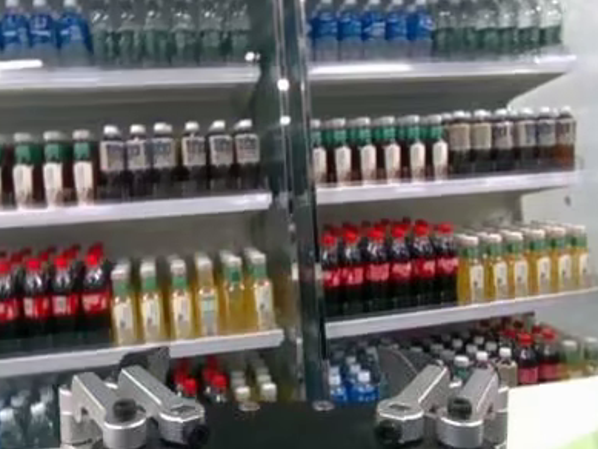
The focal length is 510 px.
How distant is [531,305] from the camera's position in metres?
1.51

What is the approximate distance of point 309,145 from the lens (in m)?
1.26

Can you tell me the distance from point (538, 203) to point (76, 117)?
5.025ft

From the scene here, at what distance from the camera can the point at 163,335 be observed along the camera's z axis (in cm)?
126.4

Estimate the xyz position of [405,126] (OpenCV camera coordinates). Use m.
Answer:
(0.295, -0.276, 1.483)

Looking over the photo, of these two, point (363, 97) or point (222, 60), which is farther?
point (363, 97)

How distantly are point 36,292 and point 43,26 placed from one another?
0.70 meters

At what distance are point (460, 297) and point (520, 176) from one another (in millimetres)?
390

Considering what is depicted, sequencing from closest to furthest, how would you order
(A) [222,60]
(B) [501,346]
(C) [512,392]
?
(C) [512,392], (A) [222,60], (B) [501,346]

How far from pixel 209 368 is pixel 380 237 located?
59.4 cm

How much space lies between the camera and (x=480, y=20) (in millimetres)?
1569

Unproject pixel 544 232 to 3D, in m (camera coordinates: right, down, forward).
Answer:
(0.716, 0.026, 1.570)

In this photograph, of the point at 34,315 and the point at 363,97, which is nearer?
the point at 34,315

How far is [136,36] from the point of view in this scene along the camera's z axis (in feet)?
4.37

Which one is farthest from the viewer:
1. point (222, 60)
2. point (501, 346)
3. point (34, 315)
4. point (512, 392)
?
point (501, 346)

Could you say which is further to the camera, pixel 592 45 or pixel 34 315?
pixel 592 45

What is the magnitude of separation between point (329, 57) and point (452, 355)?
92.6cm

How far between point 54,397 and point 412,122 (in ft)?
4.05

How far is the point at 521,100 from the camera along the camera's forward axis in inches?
73.23

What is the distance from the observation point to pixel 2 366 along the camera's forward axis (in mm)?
1126

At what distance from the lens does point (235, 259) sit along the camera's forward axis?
4.365 feet

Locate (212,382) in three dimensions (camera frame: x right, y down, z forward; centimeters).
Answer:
(-22.7, 41.1, 130.3)

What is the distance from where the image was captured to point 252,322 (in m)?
1.33
